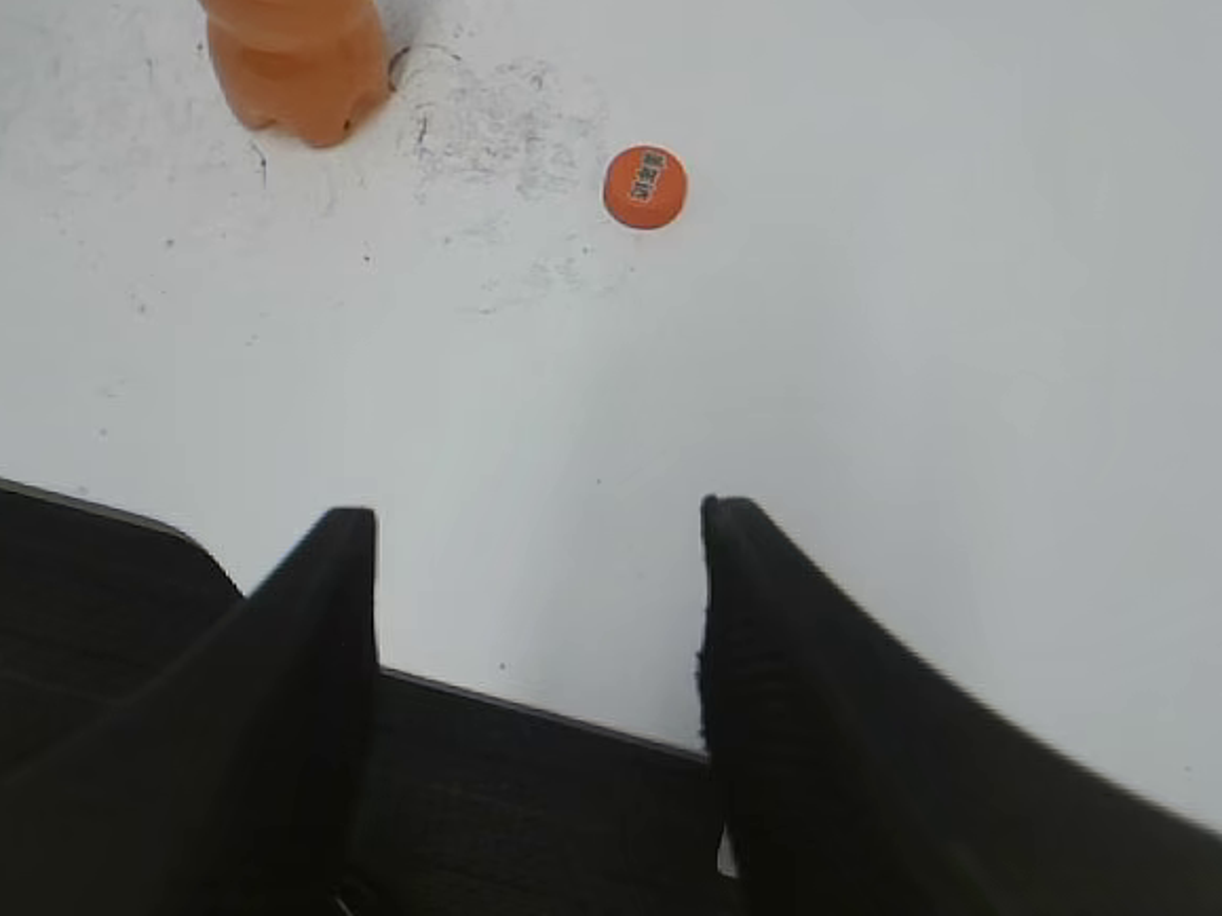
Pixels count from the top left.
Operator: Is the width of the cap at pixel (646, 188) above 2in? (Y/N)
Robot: N
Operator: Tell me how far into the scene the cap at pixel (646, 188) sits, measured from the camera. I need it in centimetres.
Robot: 35.7cm
